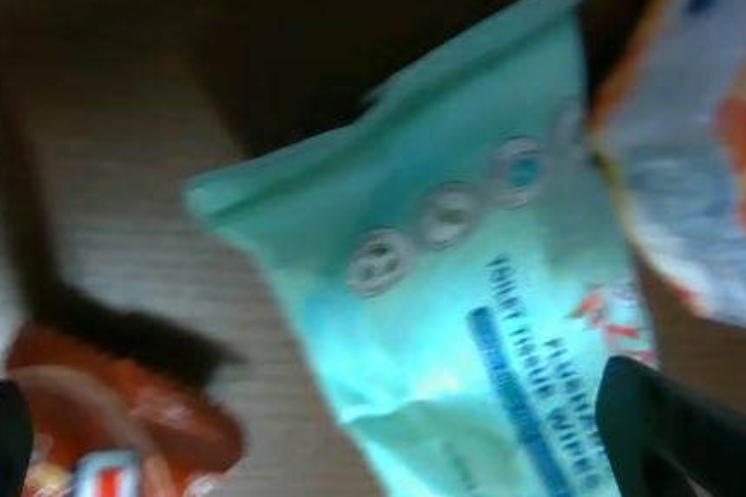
Question: If a perception system reported the orange-and-white packet at pixel (729, 147)'s side relative to the gripper in the camera view with left and right swapped by a bug, which side would it report, left or right?
A. left
B. right
Answer: A

Question: Hauling the teal tissue packet at pixel (479, 285) over to the orange-and-white packet at pixel (729, 147), which side of the teal tissue packet at pixel (479, 285) is the trailing side, left or right?
A. left
B. right
Answer: A

